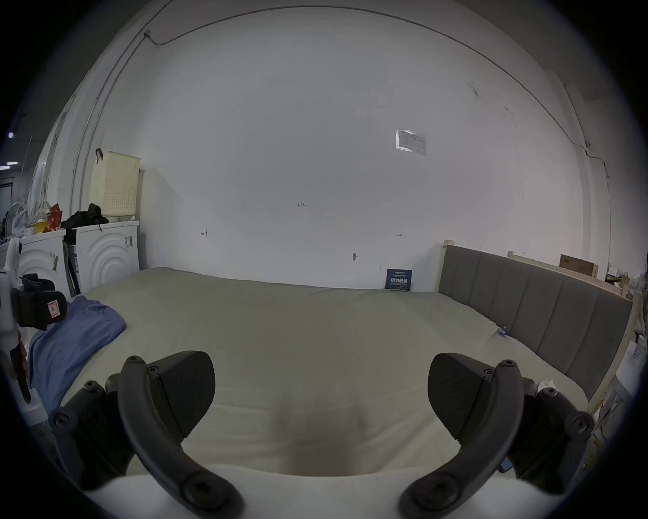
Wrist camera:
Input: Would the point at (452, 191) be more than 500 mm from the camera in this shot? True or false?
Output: true
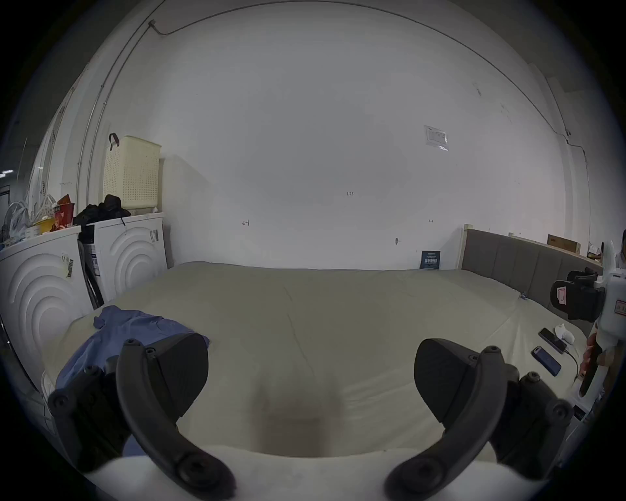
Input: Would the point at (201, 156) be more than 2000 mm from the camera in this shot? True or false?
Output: false
